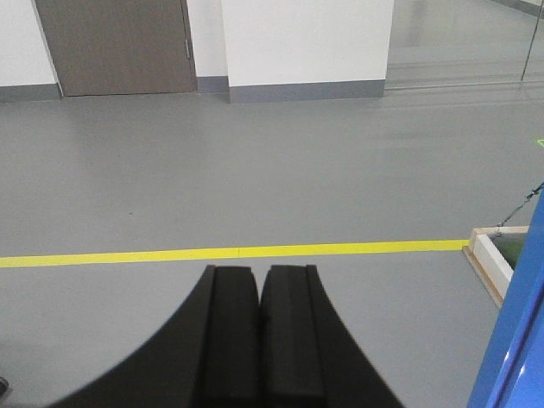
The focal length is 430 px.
Q: Which is further off, the spot at <152, 264> or the spot at <439, 111>?
A: The spot at <439, 111>.
Q: Tell me how far into the scene the spot at <388, 292> sits, measured from the camera.
A: 1.30 metres.
Q: The spot at <89, 160> is how far from the camera?
A: 2.10 metres.
Q: Work out how far the spot at <447, 140> is from the camera's viewpoint.
A: 2.11 metres.
Q: Let me know whether the spot at <337, 117> is farther from the camera than 6 metres.
A: No.
